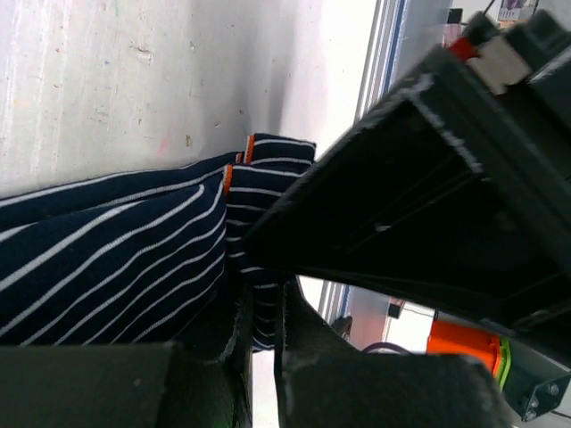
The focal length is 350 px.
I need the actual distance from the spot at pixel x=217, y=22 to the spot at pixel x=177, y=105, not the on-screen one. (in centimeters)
3.3 centimeters
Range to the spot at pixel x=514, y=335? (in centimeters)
9.1 centimeters
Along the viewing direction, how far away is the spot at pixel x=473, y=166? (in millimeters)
78 millimeters
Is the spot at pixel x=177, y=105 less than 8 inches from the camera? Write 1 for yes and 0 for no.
1
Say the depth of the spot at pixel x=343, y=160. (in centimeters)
10.0 centimeters
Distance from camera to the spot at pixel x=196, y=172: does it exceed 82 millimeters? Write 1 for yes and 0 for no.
1
